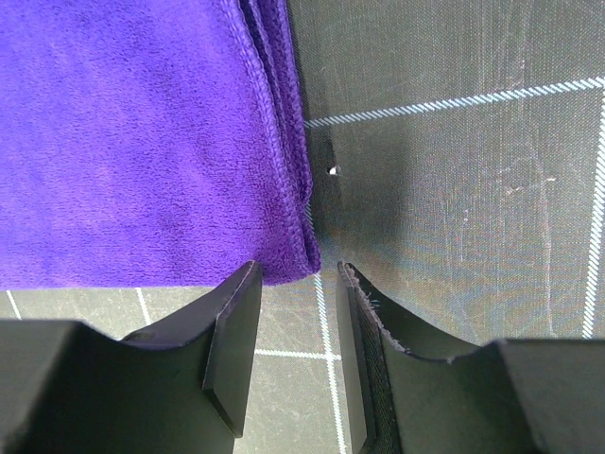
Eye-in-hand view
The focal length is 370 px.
Give me the difference in range between point (43, 314) and point (495, 235), the first being farther. A rough figure will do.
Answer:
I'd say 99 millimetres.
Taking 60 millimetres as the threshold, is point (490, 97) beyond it from the camera?
Answer:
Yes.
does the camera sit more than 220 millimetres from point (515, 186)
Answer:
No.
Report the depth value at point (580, 235). A rough figure will do.
Answer:
Maybe 129 millimetres.
Give me the range from the camera to point (497, 219). A rough figure will do.
Answer:
136 millimetres or so.
Quick one: depth of point (483, 15)? A rough figure will do.
Answer:
Roughly 118 millimetres.
